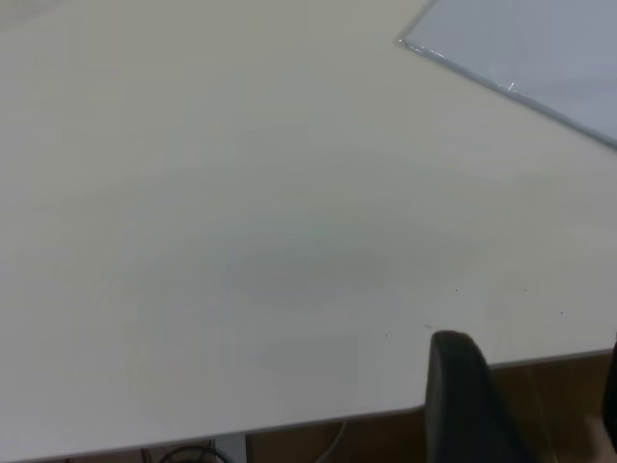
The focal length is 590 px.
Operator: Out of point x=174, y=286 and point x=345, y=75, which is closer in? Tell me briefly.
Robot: Point x=174, y=286, it seems.
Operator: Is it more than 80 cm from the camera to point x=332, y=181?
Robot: no
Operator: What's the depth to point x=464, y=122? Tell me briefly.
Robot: Close to 55 cm.
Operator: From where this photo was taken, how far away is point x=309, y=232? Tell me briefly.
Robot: Maybe 52 cm.
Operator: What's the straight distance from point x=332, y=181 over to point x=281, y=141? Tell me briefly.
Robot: They're about 7 cm apart.
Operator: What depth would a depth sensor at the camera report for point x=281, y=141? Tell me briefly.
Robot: Around 56 cm.
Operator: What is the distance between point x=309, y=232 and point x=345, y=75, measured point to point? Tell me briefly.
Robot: 17 cm or so.
